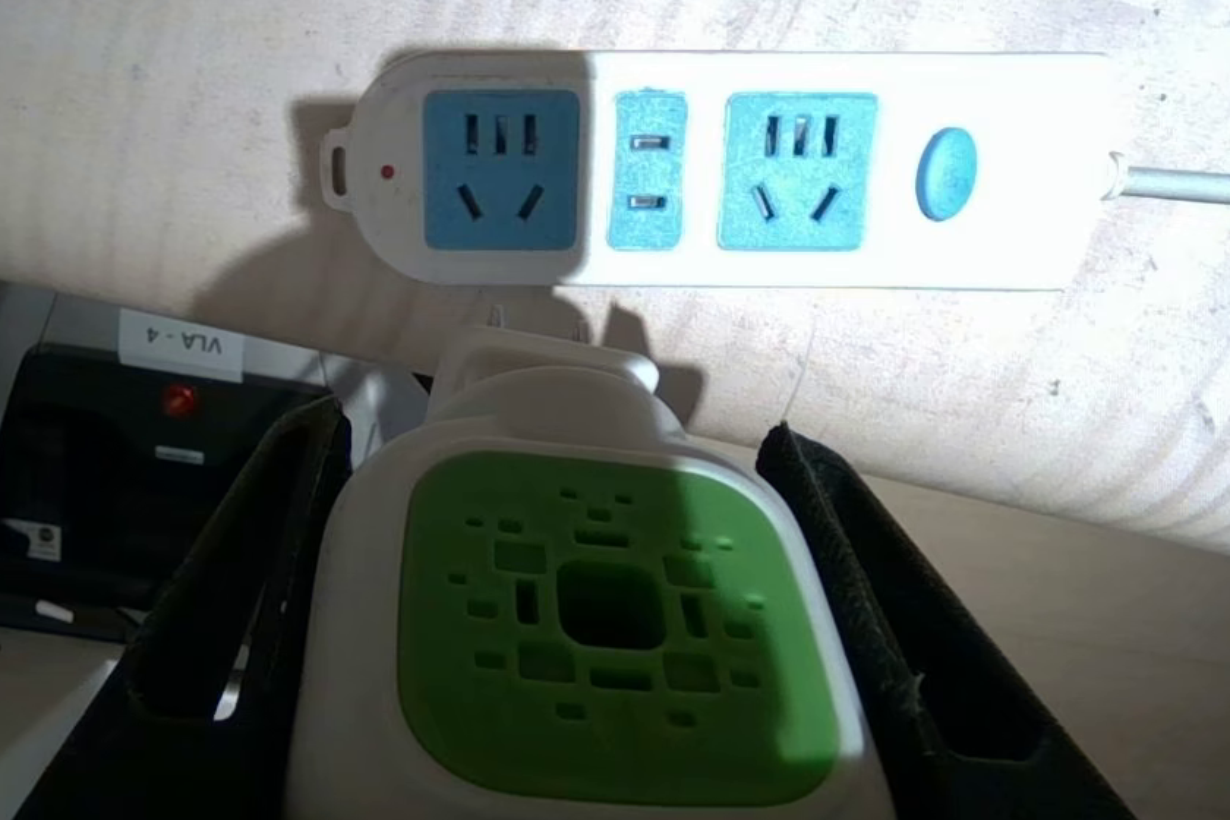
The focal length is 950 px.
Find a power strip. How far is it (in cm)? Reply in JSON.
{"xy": [529, 167], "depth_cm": 20.3}
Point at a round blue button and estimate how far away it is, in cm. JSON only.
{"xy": [946, 167], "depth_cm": 20.3}
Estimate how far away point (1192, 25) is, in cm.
21.8
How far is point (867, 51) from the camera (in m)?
0.221
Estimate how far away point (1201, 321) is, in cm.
24.1
